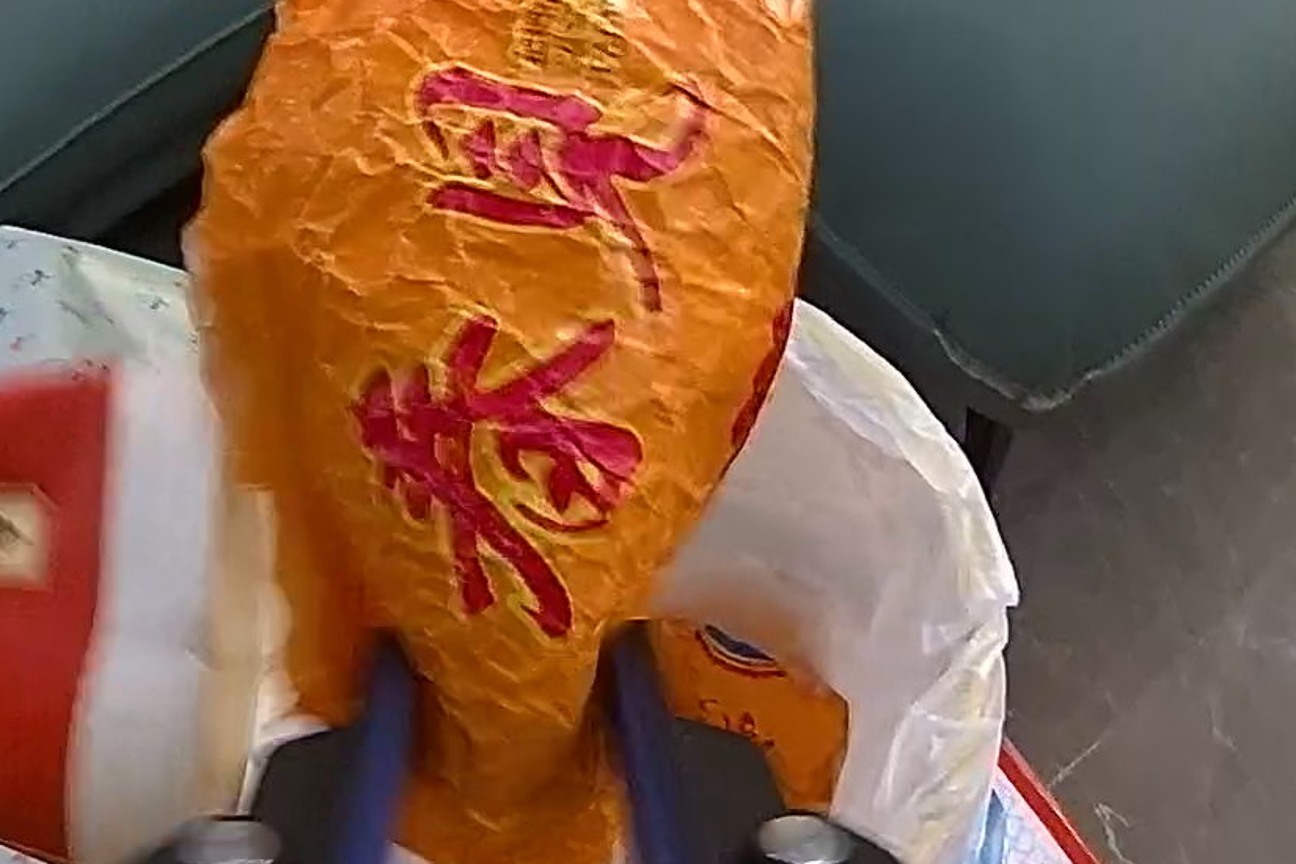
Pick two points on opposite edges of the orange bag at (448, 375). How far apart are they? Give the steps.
Physical size ≈ 6.9 cm
Endpoints: (205, 336), (749, 424)
Size in pixels = √((749 − 205)² + (424 − 336)²) = 551 px
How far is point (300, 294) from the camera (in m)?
0.112
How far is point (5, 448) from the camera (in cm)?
13.8
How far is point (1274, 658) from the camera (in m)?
0.554
